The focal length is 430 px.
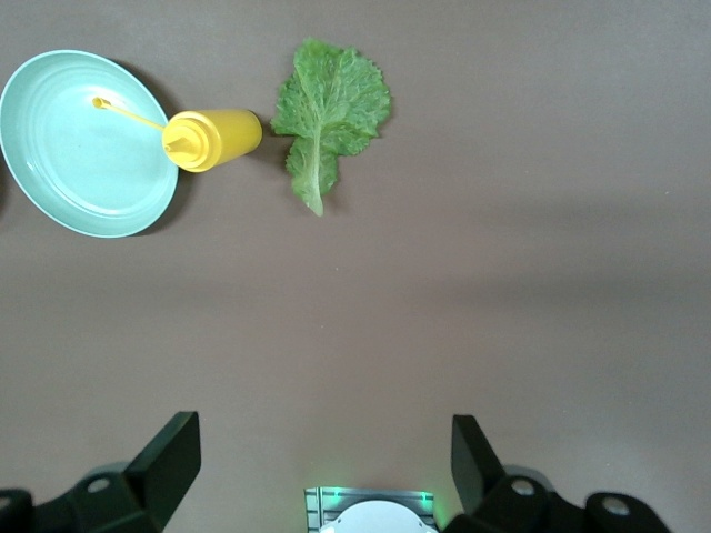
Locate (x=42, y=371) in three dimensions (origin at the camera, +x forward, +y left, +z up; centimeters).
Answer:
(61.0, 45.2, -14.8)

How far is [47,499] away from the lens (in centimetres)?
69.8

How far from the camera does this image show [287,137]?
0.47m

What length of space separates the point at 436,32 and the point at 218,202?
301mm

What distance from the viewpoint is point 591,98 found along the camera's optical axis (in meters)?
0.44

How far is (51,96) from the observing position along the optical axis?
1.528 feet

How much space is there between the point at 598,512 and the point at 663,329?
542 millimetres

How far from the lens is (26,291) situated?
1.856ft

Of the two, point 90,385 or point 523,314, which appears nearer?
point 523,314

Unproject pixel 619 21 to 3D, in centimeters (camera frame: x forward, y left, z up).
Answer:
(41.6, -25.5, 24.2)

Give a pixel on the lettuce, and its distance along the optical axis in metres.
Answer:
(330, 111), 0.442 metres

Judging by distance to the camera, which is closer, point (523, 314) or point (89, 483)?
point (89, 483)

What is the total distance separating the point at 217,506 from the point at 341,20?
71.3cm

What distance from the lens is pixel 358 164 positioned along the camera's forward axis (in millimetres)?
481

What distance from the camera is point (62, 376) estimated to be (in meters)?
0.61

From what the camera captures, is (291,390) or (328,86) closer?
(328,86)

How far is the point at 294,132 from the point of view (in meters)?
0.45
